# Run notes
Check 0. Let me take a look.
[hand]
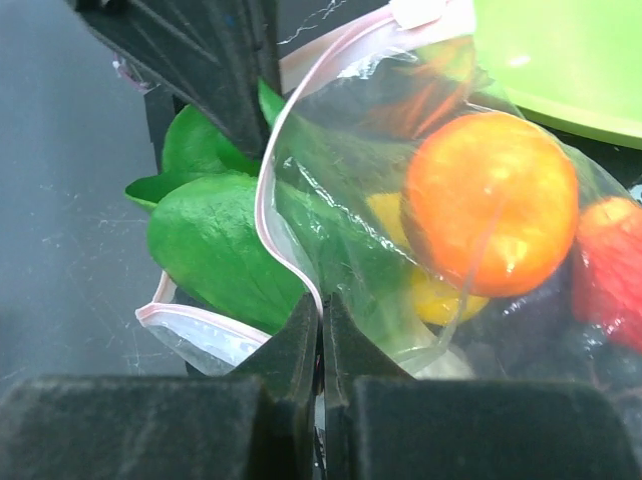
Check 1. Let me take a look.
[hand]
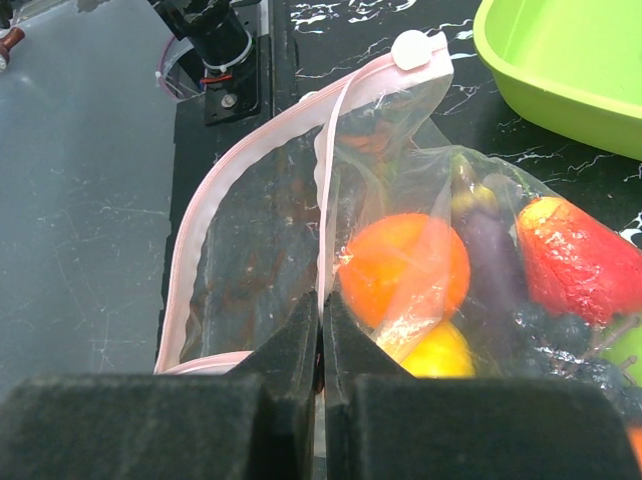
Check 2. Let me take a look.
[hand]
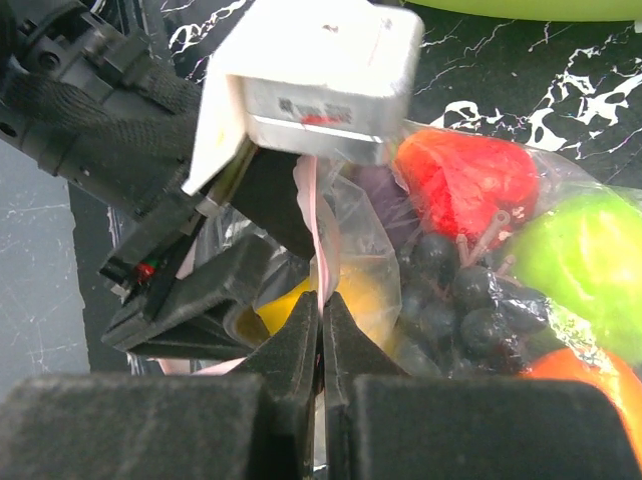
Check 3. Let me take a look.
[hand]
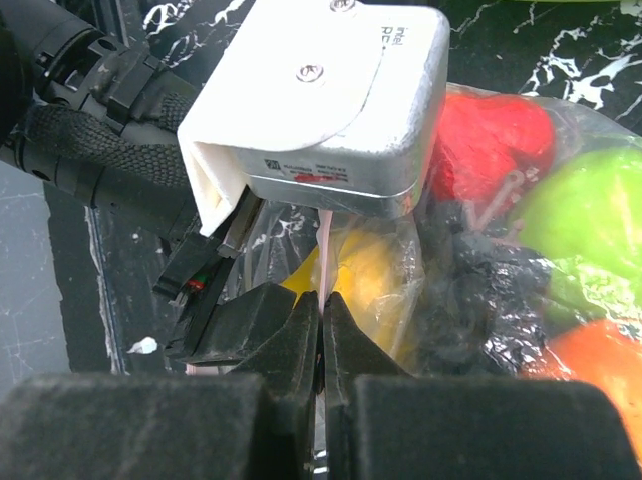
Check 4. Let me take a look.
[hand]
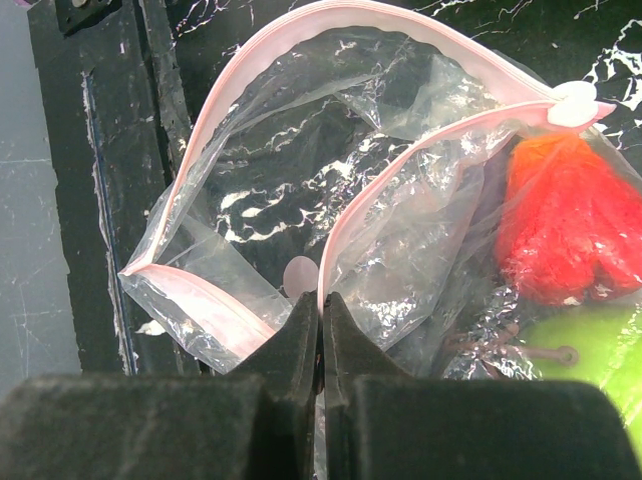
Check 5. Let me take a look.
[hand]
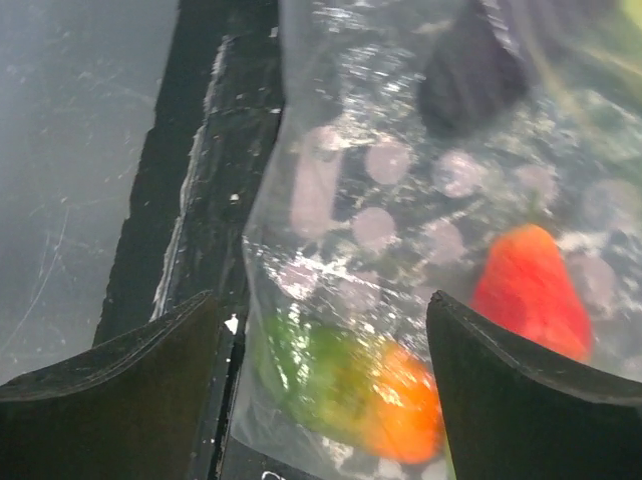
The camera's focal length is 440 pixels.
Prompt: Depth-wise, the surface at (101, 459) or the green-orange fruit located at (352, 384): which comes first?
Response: The surface at (101, 459)

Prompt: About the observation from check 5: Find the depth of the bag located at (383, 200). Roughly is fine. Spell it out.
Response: Thirty centimetres

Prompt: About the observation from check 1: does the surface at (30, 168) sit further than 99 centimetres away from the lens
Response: No

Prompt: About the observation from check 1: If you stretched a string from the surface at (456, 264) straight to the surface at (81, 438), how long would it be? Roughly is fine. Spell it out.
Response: Twenty-three centimetres

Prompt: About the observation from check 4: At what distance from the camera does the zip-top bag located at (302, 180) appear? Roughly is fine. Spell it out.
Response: Twenty-nine centimetres

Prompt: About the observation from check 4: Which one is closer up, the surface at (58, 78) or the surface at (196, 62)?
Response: The surface at (196, 62)

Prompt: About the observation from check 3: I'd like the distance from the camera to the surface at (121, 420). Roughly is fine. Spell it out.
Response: Three centimetres

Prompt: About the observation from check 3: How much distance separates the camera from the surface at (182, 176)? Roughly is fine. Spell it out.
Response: Fourteen centimetres

